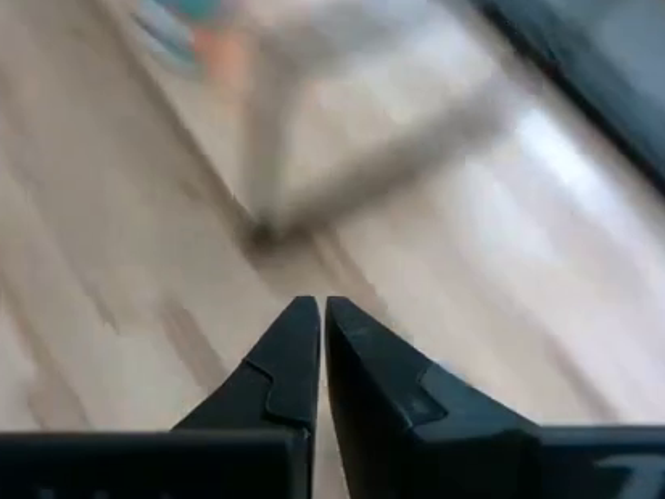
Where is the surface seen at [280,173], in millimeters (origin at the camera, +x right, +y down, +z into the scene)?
(-29, -43, 291)

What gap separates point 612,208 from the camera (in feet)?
1.21

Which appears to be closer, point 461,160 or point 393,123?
point 393,123

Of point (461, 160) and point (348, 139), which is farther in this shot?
point (461, 160)

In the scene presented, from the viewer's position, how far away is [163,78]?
0.30 meters

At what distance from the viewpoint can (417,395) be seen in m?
0.07

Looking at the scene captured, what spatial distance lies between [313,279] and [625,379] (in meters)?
0.19

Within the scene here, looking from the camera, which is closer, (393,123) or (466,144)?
(393,123)

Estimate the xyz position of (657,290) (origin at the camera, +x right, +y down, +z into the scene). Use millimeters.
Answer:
(206, 26, 351)

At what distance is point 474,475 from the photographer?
45mm

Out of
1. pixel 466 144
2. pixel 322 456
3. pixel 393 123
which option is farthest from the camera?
pixel 466 144

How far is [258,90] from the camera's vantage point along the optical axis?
309 mm

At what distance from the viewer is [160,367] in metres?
0.28

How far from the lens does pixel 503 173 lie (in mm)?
365

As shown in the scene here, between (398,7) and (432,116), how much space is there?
89mm

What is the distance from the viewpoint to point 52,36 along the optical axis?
14.07 inches

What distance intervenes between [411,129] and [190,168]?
0.461ft

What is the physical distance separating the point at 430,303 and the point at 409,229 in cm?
4.9

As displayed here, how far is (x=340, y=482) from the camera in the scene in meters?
0.28

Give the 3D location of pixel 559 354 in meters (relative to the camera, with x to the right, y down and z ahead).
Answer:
(0.134, 0.062, 0.324)

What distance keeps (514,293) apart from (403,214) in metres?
0.08

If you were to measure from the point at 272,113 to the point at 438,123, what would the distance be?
0.327 feet

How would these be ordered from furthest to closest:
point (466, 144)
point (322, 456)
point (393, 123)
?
point (466, 144) > point (393, 123) > point (322, 456)
